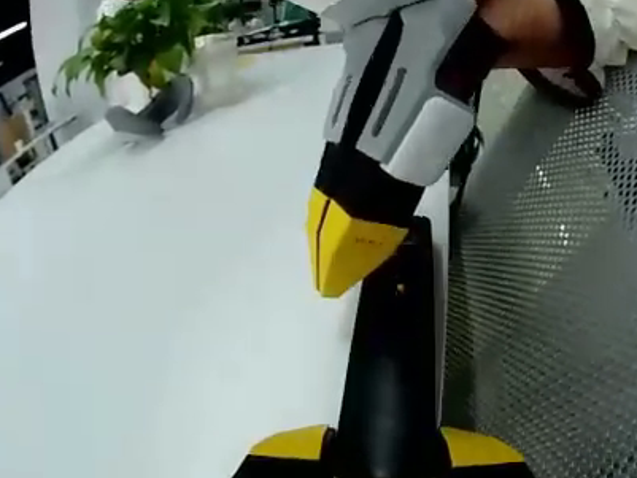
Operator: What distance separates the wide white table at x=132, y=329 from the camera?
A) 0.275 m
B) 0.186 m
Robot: B
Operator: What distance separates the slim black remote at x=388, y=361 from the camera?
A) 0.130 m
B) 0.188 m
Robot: A
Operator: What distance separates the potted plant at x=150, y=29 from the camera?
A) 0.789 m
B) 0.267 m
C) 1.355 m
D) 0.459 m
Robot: D
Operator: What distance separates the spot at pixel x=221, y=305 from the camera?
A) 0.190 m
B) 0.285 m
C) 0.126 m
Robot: A
